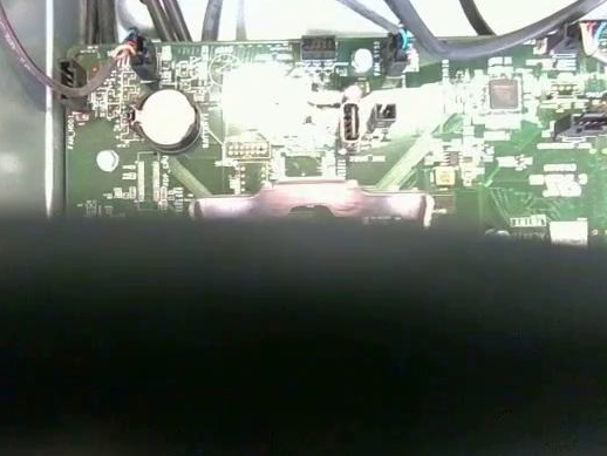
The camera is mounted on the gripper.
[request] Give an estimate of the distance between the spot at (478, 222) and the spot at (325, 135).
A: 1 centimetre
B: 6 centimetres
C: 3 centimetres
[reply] B
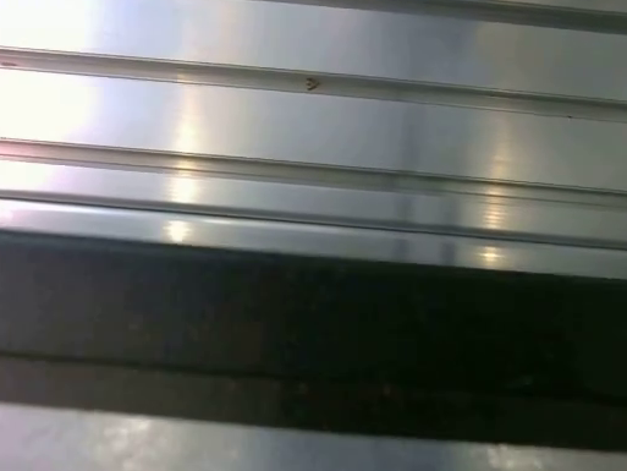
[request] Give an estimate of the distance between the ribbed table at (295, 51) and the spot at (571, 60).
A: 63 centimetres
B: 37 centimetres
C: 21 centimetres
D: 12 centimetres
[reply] D
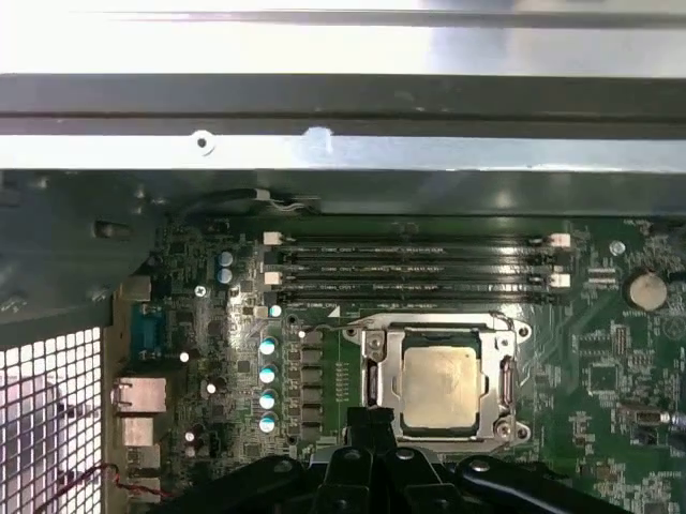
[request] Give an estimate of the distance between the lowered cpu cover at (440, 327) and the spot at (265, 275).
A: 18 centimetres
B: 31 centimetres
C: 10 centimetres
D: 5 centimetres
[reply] C
